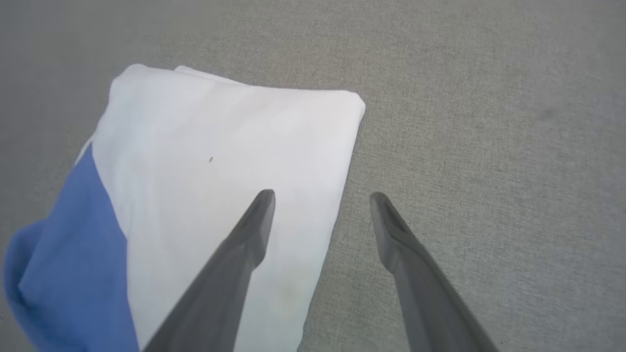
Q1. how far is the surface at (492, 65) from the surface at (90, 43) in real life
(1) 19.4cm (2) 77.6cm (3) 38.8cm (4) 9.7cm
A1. 3

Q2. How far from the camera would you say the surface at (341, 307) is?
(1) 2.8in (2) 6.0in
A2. 2

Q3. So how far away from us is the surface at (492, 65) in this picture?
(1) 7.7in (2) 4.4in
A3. 1

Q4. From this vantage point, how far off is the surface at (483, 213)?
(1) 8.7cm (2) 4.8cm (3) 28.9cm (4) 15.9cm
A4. 4

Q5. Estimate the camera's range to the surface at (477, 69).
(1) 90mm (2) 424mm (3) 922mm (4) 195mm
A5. 4

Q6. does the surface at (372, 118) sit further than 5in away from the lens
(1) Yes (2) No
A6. 1

